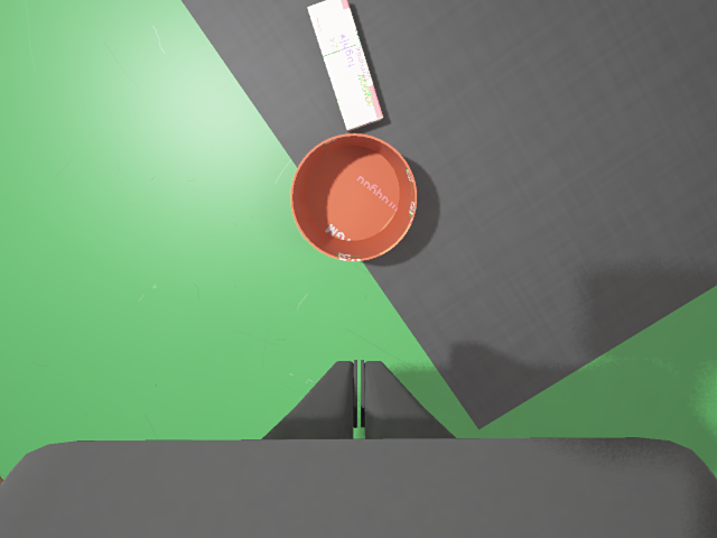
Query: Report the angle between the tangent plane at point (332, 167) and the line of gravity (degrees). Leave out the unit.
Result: 90
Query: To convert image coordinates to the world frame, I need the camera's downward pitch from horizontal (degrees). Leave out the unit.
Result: 77
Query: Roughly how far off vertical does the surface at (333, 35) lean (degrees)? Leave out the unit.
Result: 90
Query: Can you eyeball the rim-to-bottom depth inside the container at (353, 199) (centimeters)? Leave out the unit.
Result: 5
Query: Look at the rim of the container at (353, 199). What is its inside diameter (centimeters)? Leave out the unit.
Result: 7
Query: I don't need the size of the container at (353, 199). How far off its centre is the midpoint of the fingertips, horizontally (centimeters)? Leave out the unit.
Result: 5
